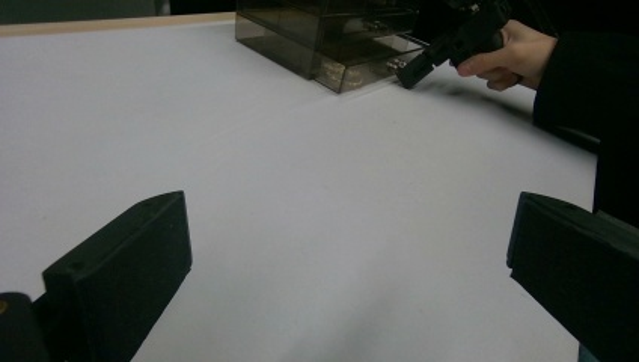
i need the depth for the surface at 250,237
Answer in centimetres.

Its depth is about 19.2 cm.

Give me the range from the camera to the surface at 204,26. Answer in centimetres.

The surface at 204,26 sits about 43.6 cm away.

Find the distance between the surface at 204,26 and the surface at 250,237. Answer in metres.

Close to 0.362 m.

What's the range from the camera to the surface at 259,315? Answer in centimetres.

15.8 cm.

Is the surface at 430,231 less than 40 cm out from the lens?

Yes.

